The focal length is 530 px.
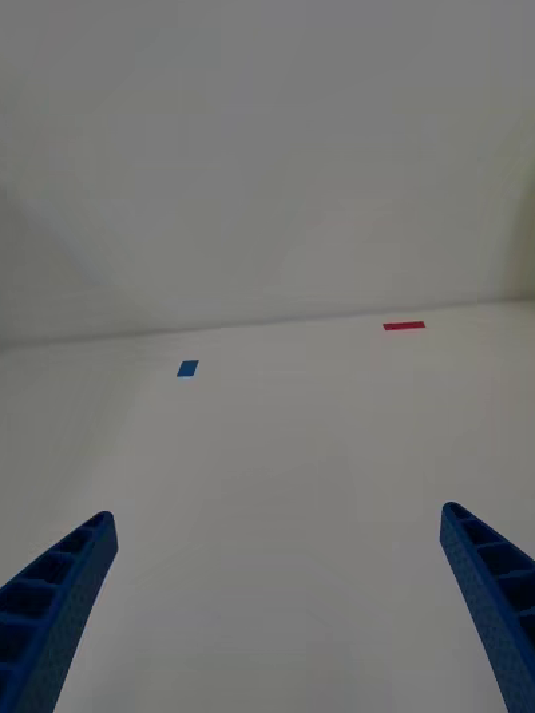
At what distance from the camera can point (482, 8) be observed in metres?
0.490

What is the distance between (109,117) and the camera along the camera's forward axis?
1.801 ft

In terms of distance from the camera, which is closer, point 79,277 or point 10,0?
point 10,0

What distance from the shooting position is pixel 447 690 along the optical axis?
236mm

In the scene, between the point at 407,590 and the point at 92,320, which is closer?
the point at 407,590

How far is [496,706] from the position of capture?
0.226 meters

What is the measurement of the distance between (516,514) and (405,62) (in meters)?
0.428

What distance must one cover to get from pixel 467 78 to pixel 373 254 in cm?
19.5

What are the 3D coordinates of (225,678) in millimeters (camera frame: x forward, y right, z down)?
(257, -21, 162)

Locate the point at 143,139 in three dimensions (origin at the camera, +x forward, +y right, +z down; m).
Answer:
(0.557, -0.129, -0.225)

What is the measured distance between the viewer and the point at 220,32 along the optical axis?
19.97 inches

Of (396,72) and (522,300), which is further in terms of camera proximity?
(522,300)

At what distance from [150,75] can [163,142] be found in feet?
0.203

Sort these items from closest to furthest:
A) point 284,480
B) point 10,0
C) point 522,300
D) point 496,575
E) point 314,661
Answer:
point 496,575 < point 314,661 < point 284,480 < point 10,0 < point 522,300

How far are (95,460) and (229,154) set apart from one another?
33.7 cm

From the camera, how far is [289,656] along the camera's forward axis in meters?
0.263

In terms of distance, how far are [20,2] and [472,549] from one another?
2.000 feet

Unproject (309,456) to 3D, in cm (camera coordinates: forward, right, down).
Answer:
(41.0, 3.3, 7.9)

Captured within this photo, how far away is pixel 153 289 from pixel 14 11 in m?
0.296

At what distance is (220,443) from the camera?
17.42 inches

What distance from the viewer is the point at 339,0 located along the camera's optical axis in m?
0.490

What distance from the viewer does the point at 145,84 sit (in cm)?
53.3

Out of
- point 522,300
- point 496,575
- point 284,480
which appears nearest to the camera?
point 496,575
